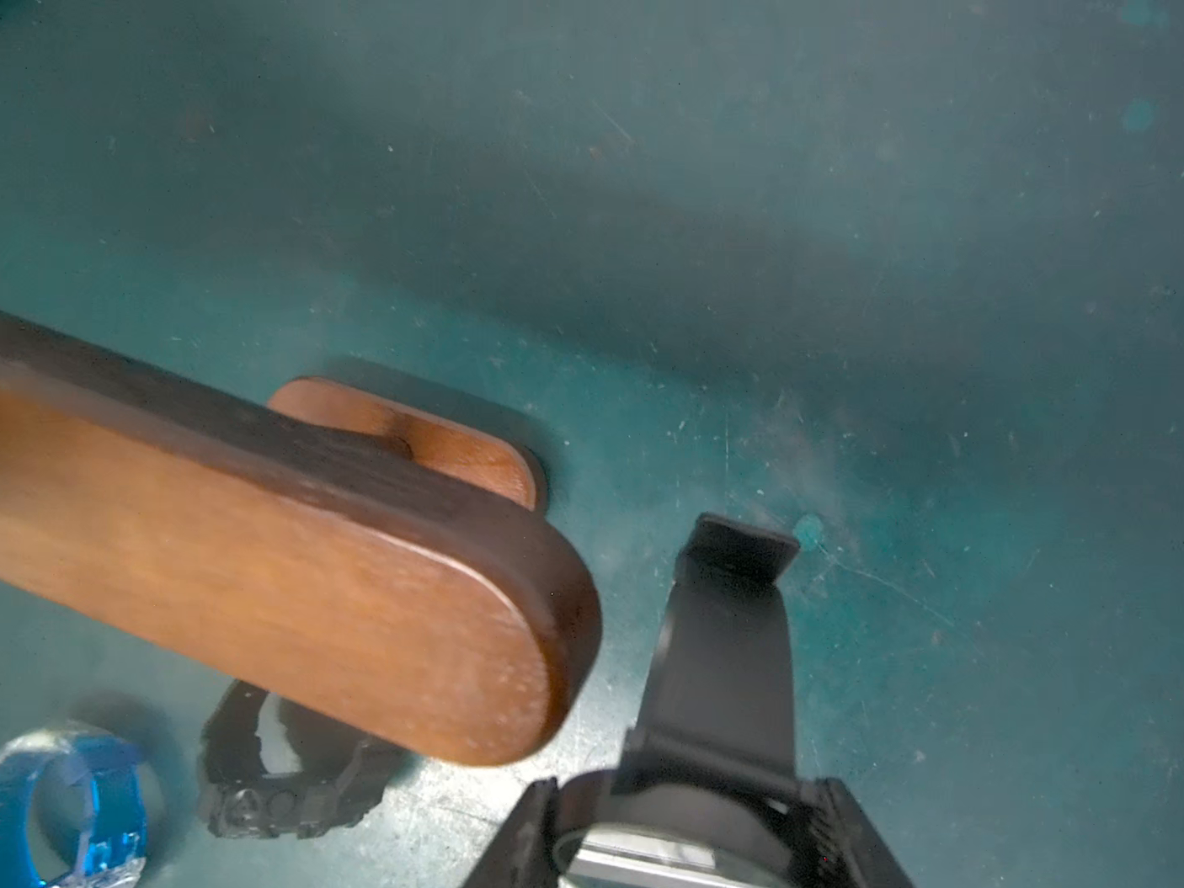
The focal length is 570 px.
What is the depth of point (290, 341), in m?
0.27
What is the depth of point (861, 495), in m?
0.25
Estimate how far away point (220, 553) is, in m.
0.10
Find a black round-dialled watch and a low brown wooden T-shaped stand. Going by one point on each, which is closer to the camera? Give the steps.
Black round-dialled watch: pixel (250, 801), depth: about 20.2 cm
Low brown wooden T-shaped stand: pixel (368, 580), depth: about 9.4 cm
Compare the depths: 9.4 < 20.2
Closer: low brown wooden T-shaped stand
